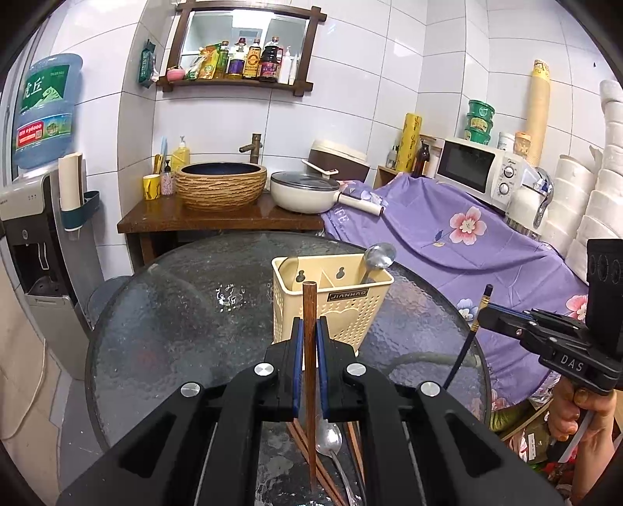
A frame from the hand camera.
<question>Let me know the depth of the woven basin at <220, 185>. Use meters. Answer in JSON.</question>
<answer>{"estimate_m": 0.75}</answer>
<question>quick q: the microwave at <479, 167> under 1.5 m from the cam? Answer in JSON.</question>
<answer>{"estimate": true}</answer>
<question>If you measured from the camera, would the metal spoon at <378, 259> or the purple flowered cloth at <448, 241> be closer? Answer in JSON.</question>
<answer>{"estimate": "metal spoon"}</answer>
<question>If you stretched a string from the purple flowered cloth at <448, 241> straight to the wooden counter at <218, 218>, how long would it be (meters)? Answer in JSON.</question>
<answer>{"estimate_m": 0.86}</answer>
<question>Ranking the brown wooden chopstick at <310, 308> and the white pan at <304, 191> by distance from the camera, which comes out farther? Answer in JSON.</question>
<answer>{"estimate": "white pan"}</answer>
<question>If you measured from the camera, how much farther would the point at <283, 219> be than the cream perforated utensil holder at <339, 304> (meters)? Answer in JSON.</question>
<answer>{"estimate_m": 0.58}</answer>
